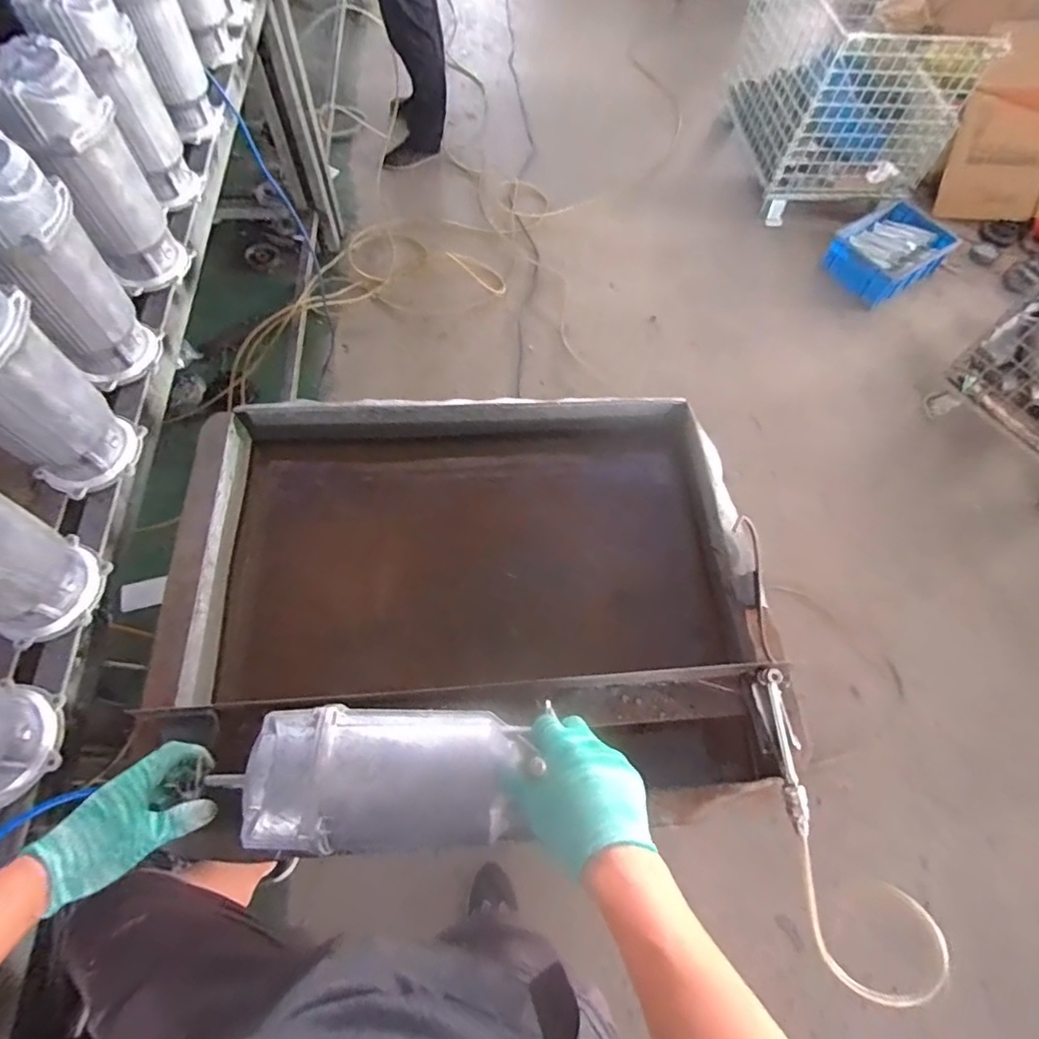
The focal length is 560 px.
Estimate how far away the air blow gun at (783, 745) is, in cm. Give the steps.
Edges: (768, 669), (807, 838)
Actual size ≈ 19.0 cm
Apparent size = √((807 − 768)² + (838 − 669)²) = 173 px
Depth = focal length × actual size ÷ apparent size = 560 × 19.0 ÷ 173 = 61.5 cm
